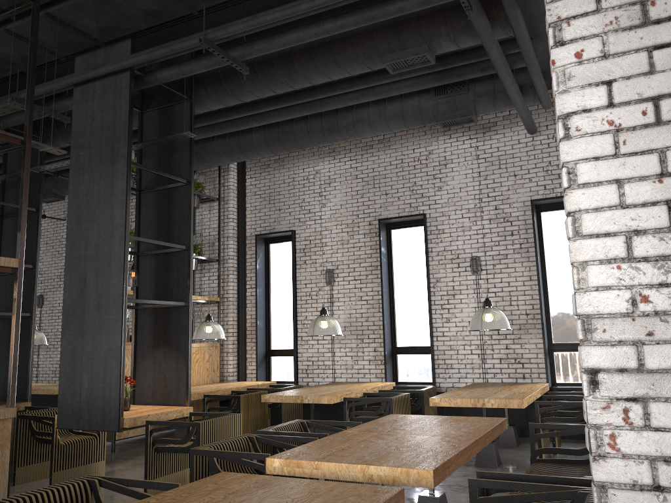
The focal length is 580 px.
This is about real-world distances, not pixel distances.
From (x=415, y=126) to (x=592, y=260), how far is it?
265 inches

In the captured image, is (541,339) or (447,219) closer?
(541,339)

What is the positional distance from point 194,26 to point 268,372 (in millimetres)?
6126

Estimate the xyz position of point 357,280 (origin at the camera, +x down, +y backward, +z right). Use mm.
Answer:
(679, -9610, 363)

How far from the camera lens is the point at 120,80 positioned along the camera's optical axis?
6016 mm

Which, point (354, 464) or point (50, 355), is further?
point (50, 355)

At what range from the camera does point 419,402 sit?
782 cm

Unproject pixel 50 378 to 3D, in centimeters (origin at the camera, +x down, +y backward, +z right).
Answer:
(299, -1253, -616)

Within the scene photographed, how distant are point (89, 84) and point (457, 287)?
5718mm

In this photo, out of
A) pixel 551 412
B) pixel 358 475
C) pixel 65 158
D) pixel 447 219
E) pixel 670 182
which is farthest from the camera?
pixel 65 158

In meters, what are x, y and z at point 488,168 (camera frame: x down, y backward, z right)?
(-1.09, -8.89, 2.34)

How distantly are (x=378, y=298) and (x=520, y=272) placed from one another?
7.41ft

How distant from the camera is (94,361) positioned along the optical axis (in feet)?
18.5

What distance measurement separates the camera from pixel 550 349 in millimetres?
8341

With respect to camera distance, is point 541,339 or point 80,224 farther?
point 541,339

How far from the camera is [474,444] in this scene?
12.2ft

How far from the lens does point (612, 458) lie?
1.43 meters

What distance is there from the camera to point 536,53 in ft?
24.7

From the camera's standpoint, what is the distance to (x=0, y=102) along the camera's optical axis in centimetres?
664

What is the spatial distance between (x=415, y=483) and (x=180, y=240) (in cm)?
447

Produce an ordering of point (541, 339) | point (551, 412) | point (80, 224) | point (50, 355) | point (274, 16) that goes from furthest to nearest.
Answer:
point (50, 355) → point (541, 339) → point (551, 412) → point (80, 224) → point (274, 16)

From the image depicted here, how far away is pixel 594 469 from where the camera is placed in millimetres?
1452

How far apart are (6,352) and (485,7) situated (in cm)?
722
